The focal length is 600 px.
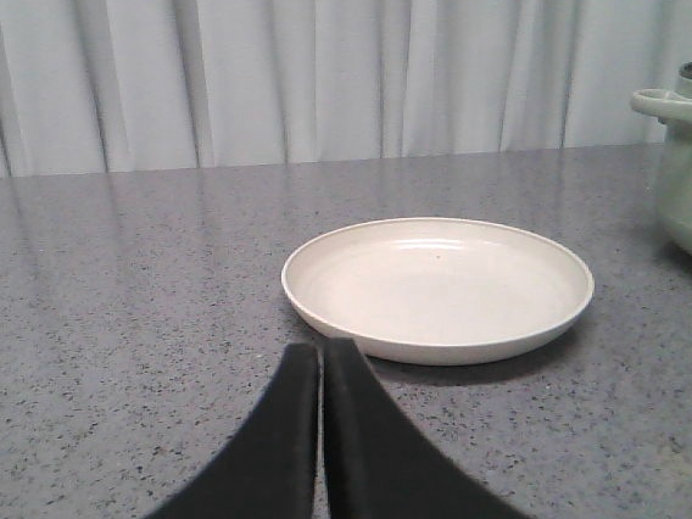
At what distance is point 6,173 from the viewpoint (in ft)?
2.628

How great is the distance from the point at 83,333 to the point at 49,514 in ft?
0.524

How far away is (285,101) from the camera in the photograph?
0.794m

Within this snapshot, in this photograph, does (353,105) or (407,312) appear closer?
(407,312)

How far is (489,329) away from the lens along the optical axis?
0.372 m

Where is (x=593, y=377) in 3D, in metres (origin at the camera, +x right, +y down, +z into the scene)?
(0.131, 0.062, 0.334)

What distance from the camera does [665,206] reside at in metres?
0.450

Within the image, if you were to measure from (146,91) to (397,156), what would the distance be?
0.341 m

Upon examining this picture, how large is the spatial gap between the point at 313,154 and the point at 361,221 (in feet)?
0.862

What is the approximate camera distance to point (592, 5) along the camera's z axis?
75.3 centimetres

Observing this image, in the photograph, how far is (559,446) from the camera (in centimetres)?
28.5

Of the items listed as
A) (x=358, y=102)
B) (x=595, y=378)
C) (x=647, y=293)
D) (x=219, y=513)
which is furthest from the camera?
(x=358, y=102)

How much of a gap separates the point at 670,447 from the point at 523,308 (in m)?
0.125

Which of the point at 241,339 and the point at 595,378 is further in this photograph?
the point at 241,339

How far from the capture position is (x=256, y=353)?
1.197ft

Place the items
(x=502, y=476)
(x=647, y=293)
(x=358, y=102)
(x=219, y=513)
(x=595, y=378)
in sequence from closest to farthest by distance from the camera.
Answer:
(x=219, y=513), (x=502, y=476), (x=595, y=378), (x=647, y=293), (x=358, y=102)

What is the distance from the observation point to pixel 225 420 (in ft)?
1.011

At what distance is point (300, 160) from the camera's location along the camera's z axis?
819mm

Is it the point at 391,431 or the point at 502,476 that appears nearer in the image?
the point at 391,431

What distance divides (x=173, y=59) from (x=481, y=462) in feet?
2.121

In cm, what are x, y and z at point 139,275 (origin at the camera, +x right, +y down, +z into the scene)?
(-16.6, 1.3, 48.1)

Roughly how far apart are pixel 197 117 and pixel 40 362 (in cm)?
49.5

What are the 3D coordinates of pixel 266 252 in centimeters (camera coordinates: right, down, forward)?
(-6.9, -0.5, 51.6)
